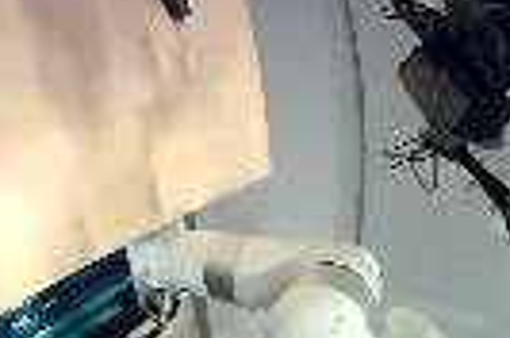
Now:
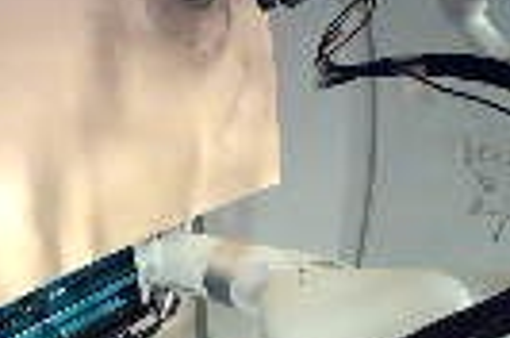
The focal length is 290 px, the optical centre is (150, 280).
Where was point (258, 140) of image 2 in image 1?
[245, 128]
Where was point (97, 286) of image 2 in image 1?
[91, 293]
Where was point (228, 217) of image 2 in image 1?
[224, 209]
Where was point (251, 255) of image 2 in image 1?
[249, 248]
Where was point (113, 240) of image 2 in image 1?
[102, 243]
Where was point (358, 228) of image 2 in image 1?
[352, 216]
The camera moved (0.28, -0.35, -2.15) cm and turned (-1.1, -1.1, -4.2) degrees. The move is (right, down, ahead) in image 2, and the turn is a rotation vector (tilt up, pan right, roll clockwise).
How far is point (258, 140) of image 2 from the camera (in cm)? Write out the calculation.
Match in image 1: (245, 128)
Lens distortion: too large to triangulate
Depth ≈ 54.5 cm
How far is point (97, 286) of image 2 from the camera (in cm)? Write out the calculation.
Match in image 1: (91, 293)
Lens distortion: small
With the camera's turn undone = (91, 293) rotated by (1.1, 1.1, 4.2) degrees = (96, 283)
Disparity in y = 283 - 286 = -3 px, too small to triangulate
Depth ≈ 43.8 cm
